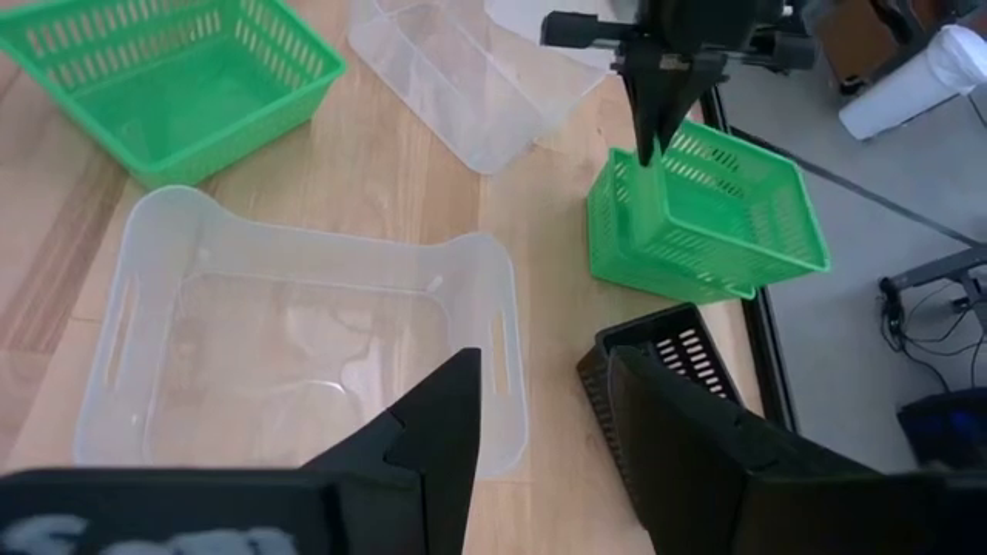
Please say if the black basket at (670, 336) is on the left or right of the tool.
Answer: right
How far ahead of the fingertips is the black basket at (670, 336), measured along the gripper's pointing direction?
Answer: about 10.5 inches
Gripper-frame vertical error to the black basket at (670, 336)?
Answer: down: 5.1 inches
